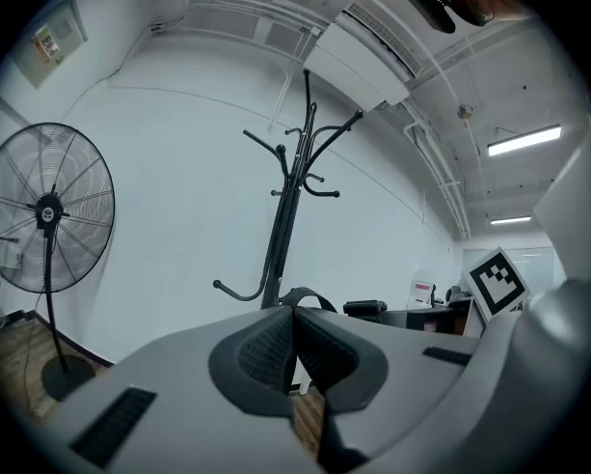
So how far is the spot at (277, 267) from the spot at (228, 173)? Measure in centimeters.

81.2 cm

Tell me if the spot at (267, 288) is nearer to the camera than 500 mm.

Yes

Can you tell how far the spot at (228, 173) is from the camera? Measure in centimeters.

87.1 cm

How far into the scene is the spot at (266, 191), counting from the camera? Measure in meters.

0.981 m

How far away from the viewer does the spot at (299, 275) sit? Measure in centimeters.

106.4 cm

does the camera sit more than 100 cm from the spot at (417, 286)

Yes

